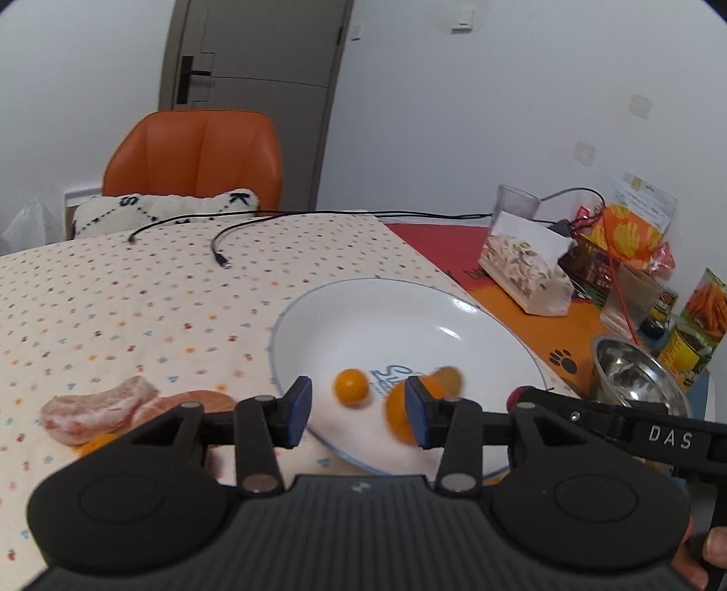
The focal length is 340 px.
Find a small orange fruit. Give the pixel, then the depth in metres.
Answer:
(350, 386), 0.216 metres

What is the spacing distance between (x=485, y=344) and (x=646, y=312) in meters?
0.34

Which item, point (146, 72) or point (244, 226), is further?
point (146, 72)

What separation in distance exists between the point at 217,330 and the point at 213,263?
12.2 centimetres

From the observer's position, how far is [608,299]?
1.433ft

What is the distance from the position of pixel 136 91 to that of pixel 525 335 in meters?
1.68

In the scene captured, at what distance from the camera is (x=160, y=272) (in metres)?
0.33

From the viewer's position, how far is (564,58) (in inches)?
22.62

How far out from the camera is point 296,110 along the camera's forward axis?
4.876ft

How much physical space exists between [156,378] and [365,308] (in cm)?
18.4

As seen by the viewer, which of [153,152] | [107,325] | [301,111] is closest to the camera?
[107,325]

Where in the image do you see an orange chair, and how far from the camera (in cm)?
[195,155], 72.4 cm

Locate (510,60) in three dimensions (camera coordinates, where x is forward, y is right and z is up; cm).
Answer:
(71.0, 43.1, 69.7)

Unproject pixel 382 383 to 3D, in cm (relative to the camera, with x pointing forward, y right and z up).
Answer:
(25.0, 1.7, -6.0)

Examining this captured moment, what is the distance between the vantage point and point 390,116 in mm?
1203

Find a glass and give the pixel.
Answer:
(516,204)

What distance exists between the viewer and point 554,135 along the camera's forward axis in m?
0.68

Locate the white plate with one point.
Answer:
(318, 296)

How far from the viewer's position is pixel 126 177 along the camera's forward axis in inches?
25.00

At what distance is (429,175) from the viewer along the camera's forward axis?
43.02 inches

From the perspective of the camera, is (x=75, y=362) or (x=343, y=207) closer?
(x=75, y=362)
